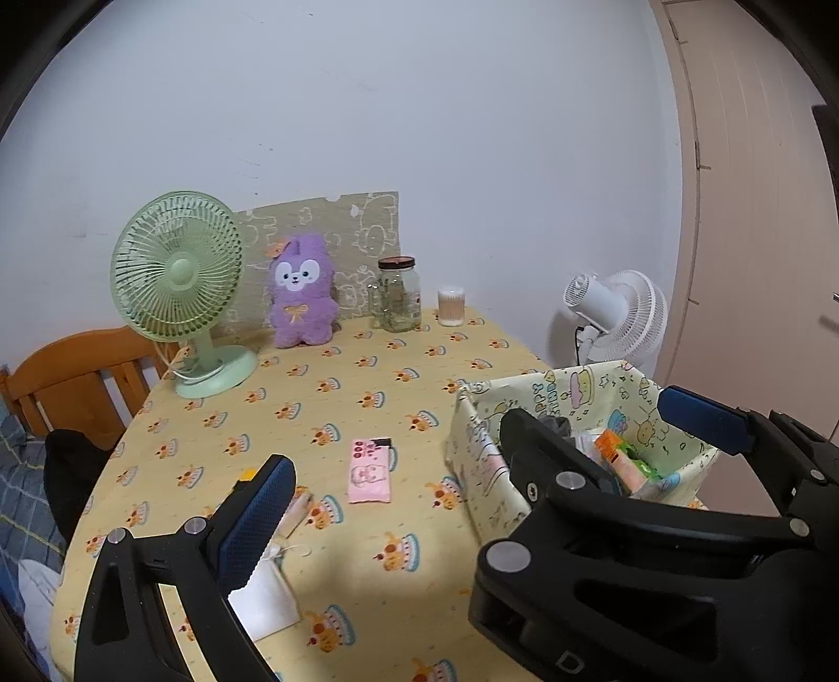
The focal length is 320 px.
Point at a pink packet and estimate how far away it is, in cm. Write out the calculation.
Position in the image: (370, 472)
Edge pixels: (350, 470), (390, 471)
Span in pixels = √((390 - 350)² + (471 - 470)²) = 40 px
Real span ≈ 3.9 cm
Depth = focal length · real span / span in pixels = 320 · 3.9 / 40 = 31.2 cm
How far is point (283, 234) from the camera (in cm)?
59.4
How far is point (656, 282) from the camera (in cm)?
95.4
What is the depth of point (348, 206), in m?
0.610
